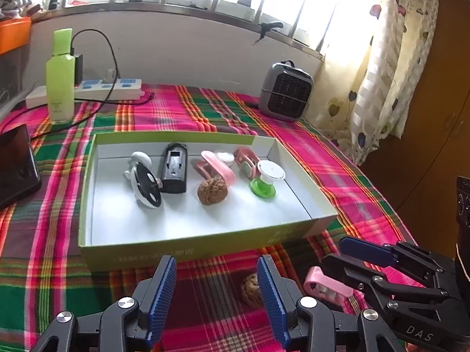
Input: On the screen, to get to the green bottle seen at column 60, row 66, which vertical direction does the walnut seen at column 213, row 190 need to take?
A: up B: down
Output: A
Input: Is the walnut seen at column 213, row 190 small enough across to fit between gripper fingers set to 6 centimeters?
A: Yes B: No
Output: A
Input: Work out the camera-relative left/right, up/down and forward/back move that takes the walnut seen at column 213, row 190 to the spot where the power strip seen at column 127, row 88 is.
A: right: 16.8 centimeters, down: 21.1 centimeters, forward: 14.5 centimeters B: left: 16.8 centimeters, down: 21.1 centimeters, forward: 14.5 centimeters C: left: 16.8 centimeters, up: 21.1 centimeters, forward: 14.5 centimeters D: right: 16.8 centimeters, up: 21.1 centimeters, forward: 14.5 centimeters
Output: C
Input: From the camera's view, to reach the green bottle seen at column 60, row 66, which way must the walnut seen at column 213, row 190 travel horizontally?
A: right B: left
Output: B
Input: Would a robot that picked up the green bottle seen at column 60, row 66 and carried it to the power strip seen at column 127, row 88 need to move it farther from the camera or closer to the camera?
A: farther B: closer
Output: A
